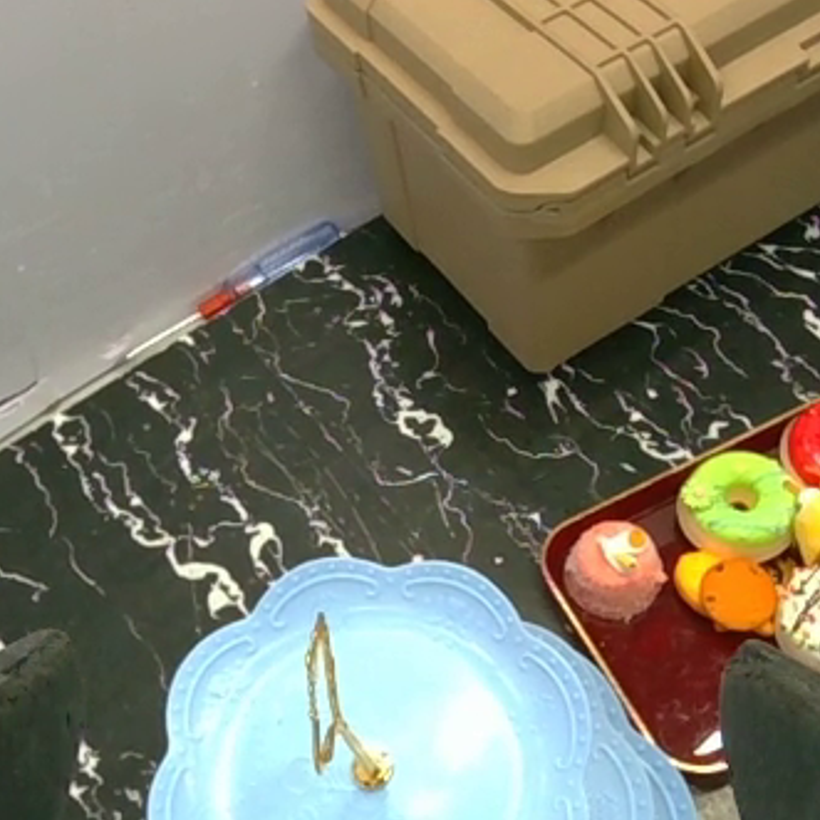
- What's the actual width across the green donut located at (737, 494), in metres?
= 0.063
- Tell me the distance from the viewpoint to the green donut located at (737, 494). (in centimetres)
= 62.3
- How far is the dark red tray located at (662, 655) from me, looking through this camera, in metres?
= 0.598
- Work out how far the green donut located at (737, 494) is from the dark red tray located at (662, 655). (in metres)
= 0.106
